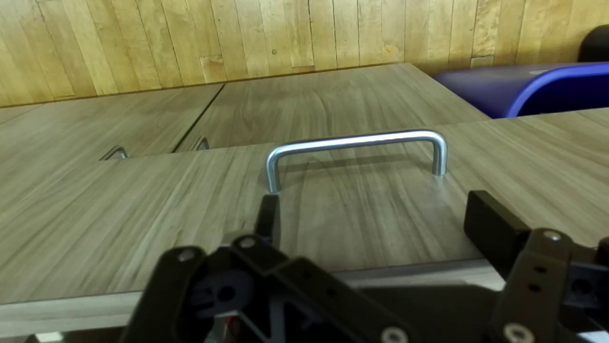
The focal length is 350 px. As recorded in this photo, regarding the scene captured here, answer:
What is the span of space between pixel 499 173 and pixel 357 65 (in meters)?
0.728

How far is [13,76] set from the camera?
0.890m

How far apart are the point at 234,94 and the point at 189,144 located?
0.256 meters

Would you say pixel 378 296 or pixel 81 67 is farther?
pixel 81 67

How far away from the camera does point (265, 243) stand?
0.117 meters

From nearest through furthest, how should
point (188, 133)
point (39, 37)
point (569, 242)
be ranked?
point (569, 242), point (188, 133), point (39, 37)

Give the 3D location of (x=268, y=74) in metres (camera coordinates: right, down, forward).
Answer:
(-0.099, -0.250, 0.901)

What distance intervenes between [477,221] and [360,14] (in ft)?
2.664

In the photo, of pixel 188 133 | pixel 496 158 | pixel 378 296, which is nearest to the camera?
pixel 378 296

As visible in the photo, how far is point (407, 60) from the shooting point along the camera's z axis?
0.904 m

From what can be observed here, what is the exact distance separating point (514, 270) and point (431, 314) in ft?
0.090

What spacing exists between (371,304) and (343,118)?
18.27 inches

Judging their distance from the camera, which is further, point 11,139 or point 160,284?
point 11,139

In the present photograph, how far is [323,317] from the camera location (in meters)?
0.079

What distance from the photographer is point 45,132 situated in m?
0.589

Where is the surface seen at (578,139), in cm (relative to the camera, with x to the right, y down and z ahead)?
(20.1, -2.3, 25.9)

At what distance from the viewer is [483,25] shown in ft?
2.862

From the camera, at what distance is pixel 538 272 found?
93 mm

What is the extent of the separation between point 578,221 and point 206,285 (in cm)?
18.4

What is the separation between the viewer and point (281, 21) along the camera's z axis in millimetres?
849

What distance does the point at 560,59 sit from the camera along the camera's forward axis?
0.915m

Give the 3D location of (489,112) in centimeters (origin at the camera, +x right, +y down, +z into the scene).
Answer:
(27.3, -8.9, 52.3)
